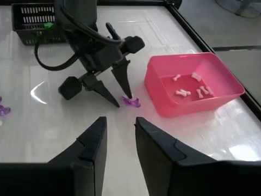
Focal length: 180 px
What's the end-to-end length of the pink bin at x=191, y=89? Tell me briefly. Maybe 20.0 centimetres.
